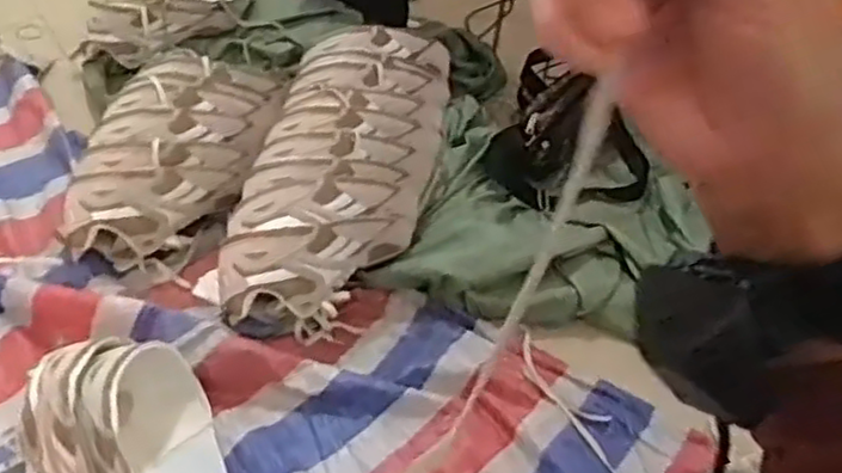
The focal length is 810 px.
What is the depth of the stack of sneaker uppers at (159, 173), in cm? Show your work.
Opposite edges: (221, 61), (117, 269)
Actual span ≈ 32.4 cm
Apparent span = √((221 - 117)² + (269 - 61)²) = 233 px
Distance from the camera = focal length × actual span / apparent span = 810 × 32.4 / 233 = 112.6 cm
